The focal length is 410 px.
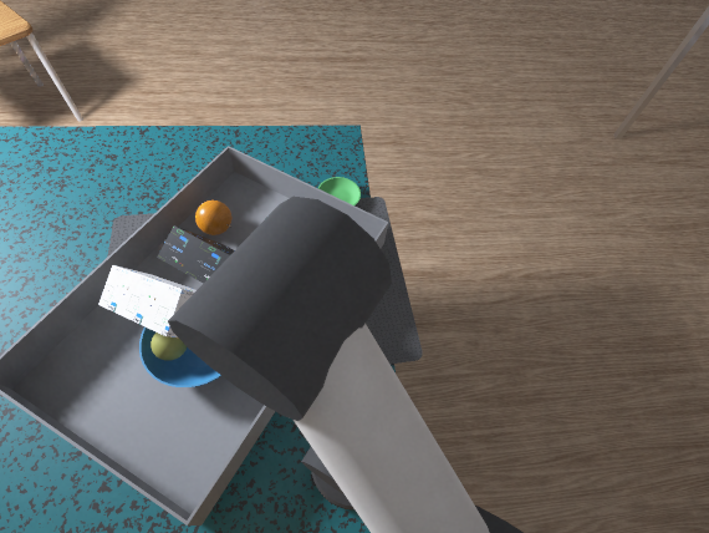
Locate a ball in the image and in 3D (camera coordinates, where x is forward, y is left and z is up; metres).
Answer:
(167, 346), at (0.684, 0.308, -0.132)

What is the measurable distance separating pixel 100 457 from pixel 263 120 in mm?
1941

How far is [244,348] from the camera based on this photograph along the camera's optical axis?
0.734 feet

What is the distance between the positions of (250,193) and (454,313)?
3.411ft

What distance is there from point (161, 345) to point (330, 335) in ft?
1.74

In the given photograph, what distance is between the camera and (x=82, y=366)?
28.43 inches

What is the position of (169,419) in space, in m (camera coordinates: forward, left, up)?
(0.685, 0.305, -0.252)

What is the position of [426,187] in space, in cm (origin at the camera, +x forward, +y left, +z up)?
(204.4, -35.3, 38.9)

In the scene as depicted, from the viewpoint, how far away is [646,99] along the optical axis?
2.11 metres

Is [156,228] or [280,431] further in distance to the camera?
[156,228]

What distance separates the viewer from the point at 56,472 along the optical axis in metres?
0.64

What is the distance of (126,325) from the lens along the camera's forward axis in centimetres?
76.6

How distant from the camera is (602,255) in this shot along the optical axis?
1887 millimetres

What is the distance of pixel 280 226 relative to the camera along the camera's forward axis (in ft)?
0.90

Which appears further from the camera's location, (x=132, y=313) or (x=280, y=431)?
(x=280, y=431)

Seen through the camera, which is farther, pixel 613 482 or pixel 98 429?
pixel 613 482

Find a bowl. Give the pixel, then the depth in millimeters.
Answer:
[341,189], 974 millimeters

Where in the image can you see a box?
(144,298)

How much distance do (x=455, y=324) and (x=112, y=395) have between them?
4.128ft

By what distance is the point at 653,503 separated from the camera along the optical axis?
1.35m
